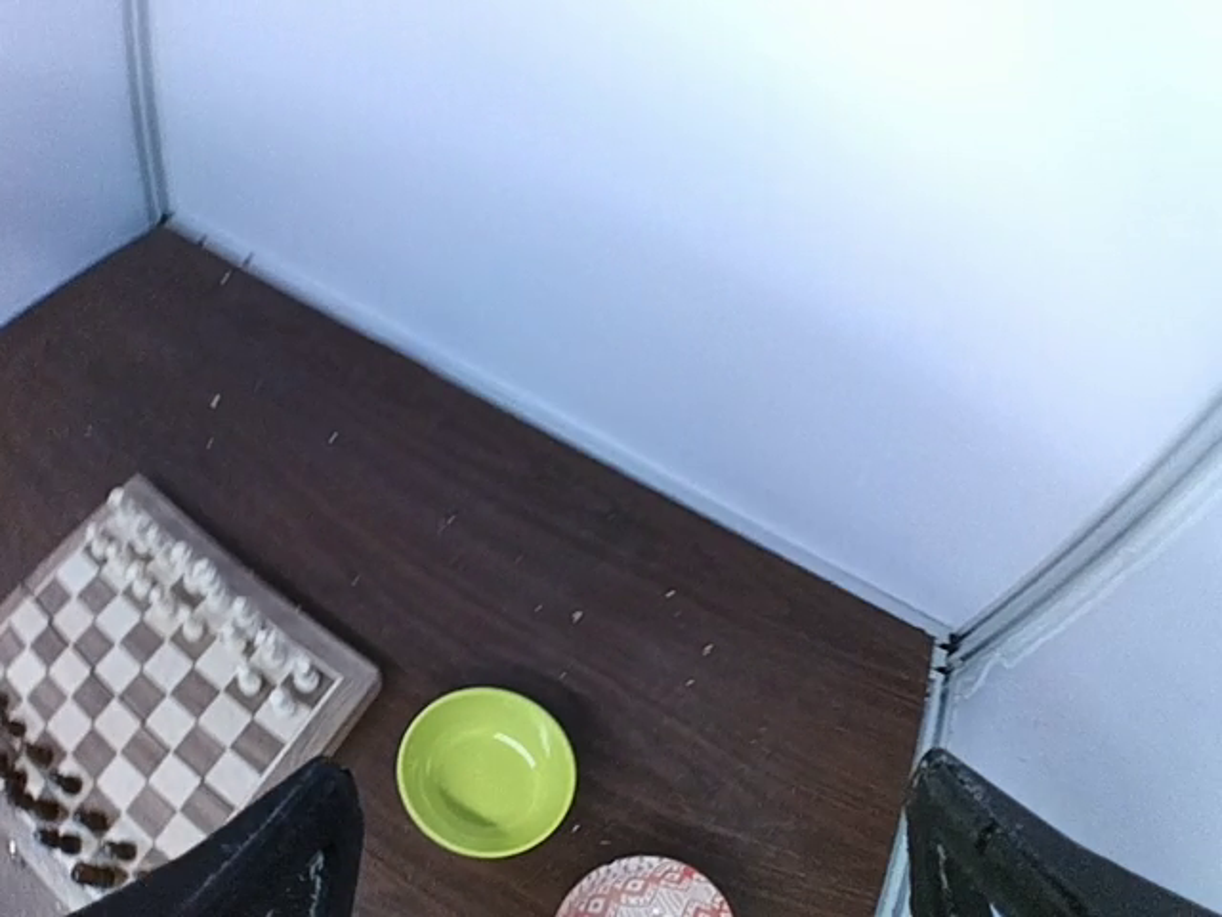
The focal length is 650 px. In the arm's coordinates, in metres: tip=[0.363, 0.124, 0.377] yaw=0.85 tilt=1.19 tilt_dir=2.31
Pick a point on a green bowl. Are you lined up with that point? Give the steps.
Green bowl: pixel (485, 768)
Where the gripper would land, going straight down: (489, 910)
Offset right in the image ≈ -0.010 m
Offset up in the image ≈ 0.099 m
Image right, in the arm's axes = (cos(yaw), sin(yaw)) = (cos(0.85), sin(0.85)) = (0.660, 0.751)
Image up, in the arm's axes = (-sin(yaw), cos(yaw)) = (-0.751, 0.660)
Move = offset right · image right + offset up · image up = -0.010 · (0.660, 0.751) + 0.099 · (-0.751, 0.660) = (-0.081, 0.058) m
Target = tip + move = (0.363, 0.124) + (-0.081, 0.058) = (0.282, 0.182) m
Length of the move = √((-0.081)² + 0.058²) = 0.100 m
Lined up (within 0.02 m)? 0.100 ≥ 0.02, so no
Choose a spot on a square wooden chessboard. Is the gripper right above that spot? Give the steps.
Square wooden chessboard: pixel (172, 682)
Where the gripper would land, going straight down: (489, 910)
Offset right in the image ≈ -0.242 m
Offset up in the image ≈ 0.112 m
Image right, in the arm's axes = (cos(yaw), sin(yaw)) = (cos(0.85), sin(0.85)) = (0.660, 0.751)
Image up, in the arm's axes = (-sin(yaw), cos(yaw)) = (-0.751, 0.660)
Move = offset right · image right + offset up · image up = -0.242 · (0.660, 0.751) + 0.112 · (-0.751, 0.660) = (-0.244, -0.108) m
Target = tip + move = (0.363, 0.124) + (-0.244, -0.108) = (0.119, 0.016) m
Length of the move = √((-0.244)² + (-0.108)²) = 0.267 m
Lined up (within 0.02 m)? 0.267 ≥ 0.02, so no
